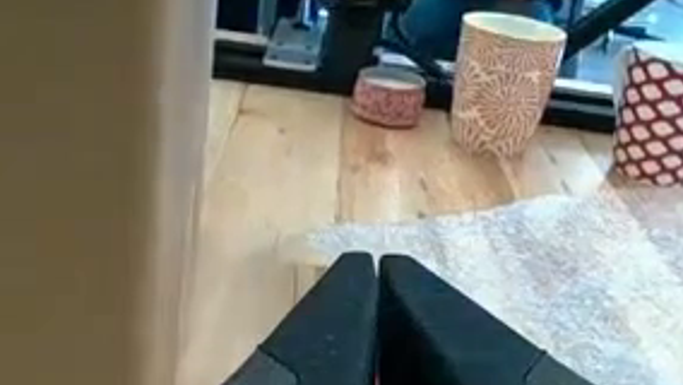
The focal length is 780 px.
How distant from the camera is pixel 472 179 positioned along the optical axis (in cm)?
59.8

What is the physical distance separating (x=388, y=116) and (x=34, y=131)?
0.524 metres

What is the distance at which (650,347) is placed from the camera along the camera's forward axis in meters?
0.423

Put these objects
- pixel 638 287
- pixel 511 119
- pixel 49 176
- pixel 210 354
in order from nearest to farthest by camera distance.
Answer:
pixel 49 176 < pixel 210 354 < pixel 638 287 < pixel 511 119

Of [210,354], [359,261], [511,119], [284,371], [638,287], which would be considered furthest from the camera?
[511,119]

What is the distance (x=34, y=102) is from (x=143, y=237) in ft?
0.121

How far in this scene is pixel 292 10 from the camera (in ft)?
3.313

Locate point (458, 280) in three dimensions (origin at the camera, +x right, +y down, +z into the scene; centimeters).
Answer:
(6.7, 5.0, 45.7)

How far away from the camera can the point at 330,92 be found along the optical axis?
0.728 m

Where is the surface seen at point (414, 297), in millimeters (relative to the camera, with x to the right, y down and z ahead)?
(8, 12, 91)

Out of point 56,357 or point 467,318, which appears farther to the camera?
point 56,357

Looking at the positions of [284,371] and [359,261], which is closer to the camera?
[284,371]

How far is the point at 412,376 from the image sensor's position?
0.276ft

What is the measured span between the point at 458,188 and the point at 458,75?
127 mm

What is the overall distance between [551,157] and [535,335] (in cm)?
28.1

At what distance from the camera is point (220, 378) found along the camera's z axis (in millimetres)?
348

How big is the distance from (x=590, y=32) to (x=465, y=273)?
14.25 inches

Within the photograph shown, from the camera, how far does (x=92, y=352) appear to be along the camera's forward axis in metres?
0.179

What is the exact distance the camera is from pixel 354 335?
3.12 inches

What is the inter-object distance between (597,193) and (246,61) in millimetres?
335

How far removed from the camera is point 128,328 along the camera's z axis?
0.177 m

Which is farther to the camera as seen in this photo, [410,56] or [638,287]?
[410,56]

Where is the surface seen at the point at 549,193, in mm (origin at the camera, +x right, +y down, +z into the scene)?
(156, 0, 595)
